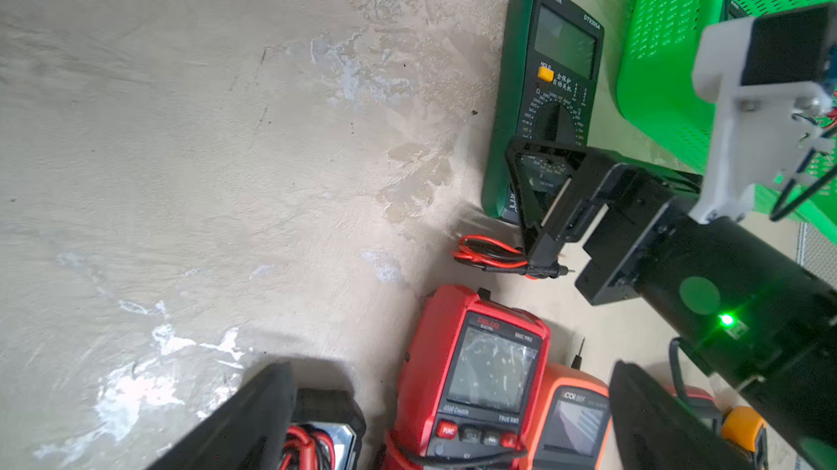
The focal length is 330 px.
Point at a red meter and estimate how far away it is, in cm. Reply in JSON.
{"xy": [470, 374], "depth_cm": 19.2}
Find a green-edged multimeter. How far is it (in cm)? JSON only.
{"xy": [554, 35], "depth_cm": 25.4}
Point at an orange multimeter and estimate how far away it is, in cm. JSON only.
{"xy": [564, 438], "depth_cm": 23.2}
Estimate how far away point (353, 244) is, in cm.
20.5
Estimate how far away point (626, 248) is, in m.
0.163
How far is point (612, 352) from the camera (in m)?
0.322
